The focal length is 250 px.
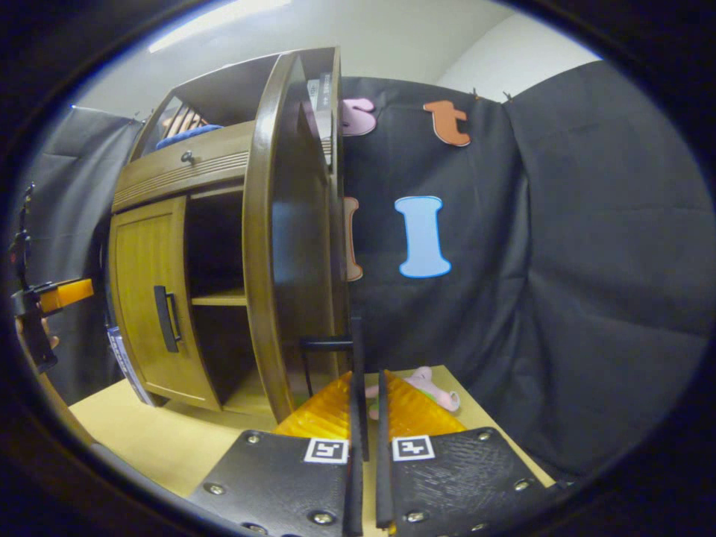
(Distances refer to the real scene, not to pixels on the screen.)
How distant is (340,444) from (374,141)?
911 millimetres

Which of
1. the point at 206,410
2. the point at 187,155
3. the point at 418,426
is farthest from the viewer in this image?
the point at 206,410

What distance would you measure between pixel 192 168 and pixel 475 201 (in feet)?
2.795

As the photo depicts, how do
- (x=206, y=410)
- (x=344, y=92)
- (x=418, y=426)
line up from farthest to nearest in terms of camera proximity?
(x=344, y=92), (x=206, y=410), (x=418, y=426)

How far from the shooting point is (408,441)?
0.198 feet

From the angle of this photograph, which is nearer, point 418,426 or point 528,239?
point 418,426

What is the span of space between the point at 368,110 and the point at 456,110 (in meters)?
0.399

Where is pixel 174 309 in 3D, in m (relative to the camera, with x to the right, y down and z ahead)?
(-0.355, 0.087, 0.356)

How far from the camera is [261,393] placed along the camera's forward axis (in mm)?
481

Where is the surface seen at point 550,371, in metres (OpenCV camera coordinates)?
(0.704, 0.428, 0.592)

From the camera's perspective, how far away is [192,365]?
36.4 centimetres

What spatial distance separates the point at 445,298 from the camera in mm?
776

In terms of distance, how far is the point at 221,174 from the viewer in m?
0.340

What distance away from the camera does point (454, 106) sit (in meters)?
0.771

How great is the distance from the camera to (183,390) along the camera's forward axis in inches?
14.52

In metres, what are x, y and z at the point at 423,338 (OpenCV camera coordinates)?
(0.228, 0.281, 0.788)

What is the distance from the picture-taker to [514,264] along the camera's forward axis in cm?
75.9

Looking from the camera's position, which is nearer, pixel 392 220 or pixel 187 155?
pixel 187 155

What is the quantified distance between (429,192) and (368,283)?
41.2 centimetres

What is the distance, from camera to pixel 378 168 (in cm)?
75.8

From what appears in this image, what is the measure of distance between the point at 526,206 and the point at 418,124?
55.6 cm

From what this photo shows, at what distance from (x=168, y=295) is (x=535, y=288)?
108.5 cm
